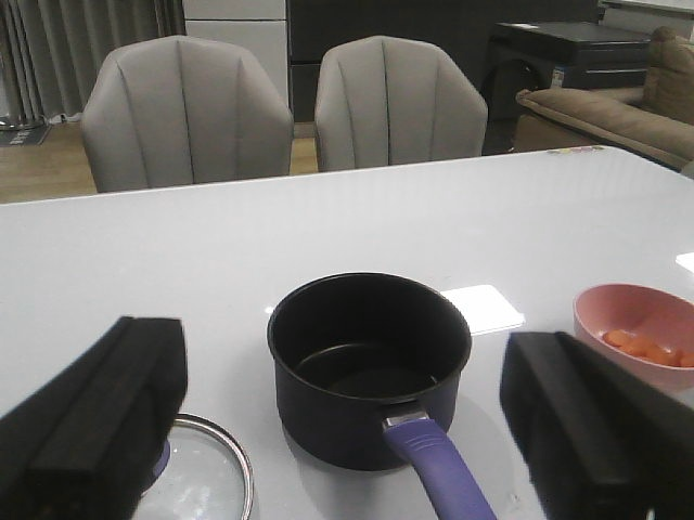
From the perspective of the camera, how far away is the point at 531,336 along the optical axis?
0.339 feet

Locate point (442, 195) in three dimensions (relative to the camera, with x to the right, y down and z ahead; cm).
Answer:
(15.9, -6.8, 89.3)

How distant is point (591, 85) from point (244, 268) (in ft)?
5.63

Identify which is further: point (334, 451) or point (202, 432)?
point (202, 432)

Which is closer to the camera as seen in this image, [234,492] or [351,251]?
[234,492]

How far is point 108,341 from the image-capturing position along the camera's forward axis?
98 millimetres

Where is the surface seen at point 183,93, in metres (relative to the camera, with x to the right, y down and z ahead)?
(-0.398, -0.345, 1.296)

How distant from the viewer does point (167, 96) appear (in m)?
1.27

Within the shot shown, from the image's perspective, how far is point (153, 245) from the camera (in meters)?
0.72

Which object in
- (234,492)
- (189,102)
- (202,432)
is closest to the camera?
(234,492)

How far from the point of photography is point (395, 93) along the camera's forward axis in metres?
1.42

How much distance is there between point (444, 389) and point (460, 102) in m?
1.12

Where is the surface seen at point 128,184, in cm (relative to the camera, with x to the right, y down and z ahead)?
(-50.7, -11.9, 123.6)

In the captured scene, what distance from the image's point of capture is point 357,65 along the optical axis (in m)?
1.37

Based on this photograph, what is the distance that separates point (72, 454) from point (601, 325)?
1.904ft

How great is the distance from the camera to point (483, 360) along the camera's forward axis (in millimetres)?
535

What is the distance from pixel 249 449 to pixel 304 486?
0.190 feet

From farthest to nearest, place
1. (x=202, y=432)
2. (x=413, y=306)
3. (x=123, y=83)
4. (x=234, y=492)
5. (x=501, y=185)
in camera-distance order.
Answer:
(x=123, y=83)
(x=501, y=185)
(x=413, y=306)
(x=202, y=432)
(x=234, y=492)

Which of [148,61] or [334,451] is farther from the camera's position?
[148,61]

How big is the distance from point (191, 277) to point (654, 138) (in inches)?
52.80

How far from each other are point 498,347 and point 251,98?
3.087ft

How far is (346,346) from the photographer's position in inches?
21.36

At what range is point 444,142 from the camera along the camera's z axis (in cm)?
143.4
